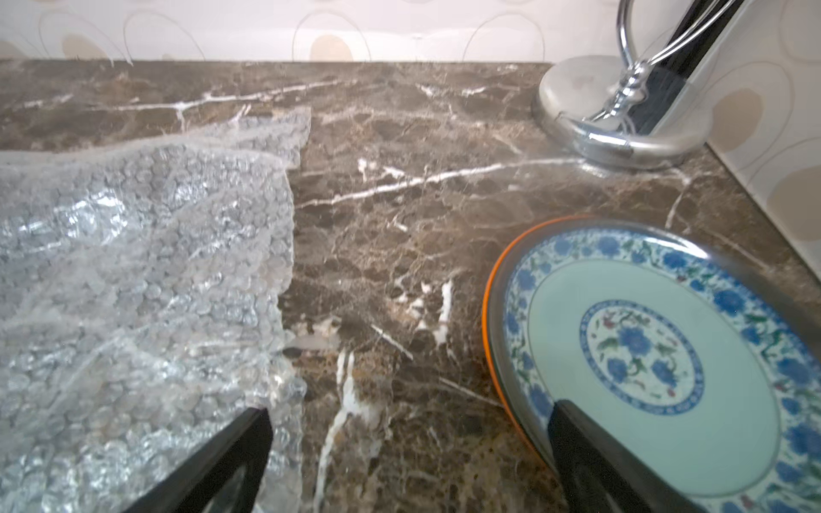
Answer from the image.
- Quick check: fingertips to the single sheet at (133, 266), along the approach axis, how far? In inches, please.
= 4.1
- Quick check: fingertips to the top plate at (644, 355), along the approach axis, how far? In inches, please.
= 1.7
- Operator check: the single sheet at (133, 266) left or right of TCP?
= left
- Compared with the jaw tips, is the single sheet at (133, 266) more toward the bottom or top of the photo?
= top
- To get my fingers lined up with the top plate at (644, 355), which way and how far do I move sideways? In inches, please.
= right: 4.5
